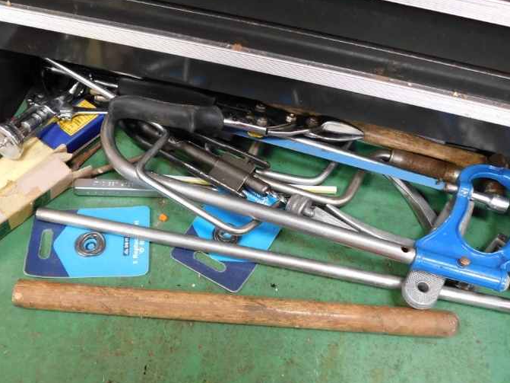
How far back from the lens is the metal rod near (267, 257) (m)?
0.477 metres
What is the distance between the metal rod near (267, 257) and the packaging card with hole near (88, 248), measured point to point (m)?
0.152 metres
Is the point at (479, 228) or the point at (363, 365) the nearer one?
the point at (363, 365)
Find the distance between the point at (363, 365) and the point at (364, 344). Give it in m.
0.017 metres
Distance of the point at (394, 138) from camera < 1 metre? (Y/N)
Y
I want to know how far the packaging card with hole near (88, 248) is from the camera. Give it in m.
0.487 metres
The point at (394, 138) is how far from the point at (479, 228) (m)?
0.115 metres
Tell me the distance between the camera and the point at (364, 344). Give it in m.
0.461 metres
